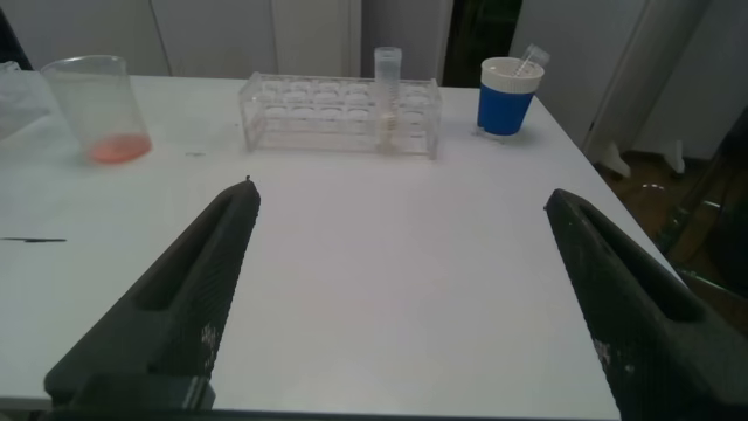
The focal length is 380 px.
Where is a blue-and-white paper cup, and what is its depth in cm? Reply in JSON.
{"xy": [507, 91], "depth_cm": 47.2}
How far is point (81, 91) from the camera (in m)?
0.39
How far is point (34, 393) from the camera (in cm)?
24.1
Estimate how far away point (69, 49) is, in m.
1.25
